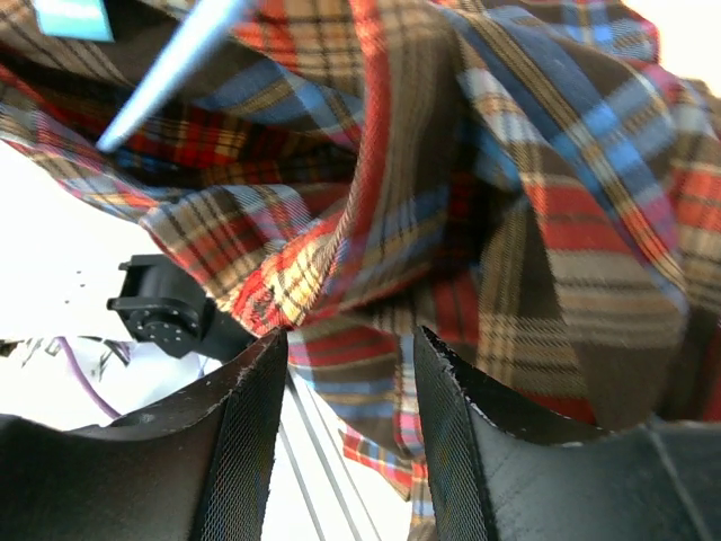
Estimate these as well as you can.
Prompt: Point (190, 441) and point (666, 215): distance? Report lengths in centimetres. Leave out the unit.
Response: 14.0

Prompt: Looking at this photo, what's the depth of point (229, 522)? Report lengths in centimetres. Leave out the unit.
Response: 8.1

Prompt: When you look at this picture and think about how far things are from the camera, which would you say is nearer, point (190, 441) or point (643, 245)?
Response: point (190, 441)

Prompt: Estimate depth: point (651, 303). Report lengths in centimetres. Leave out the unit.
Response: 12.2

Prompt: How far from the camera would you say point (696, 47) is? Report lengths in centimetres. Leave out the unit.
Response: 28.9

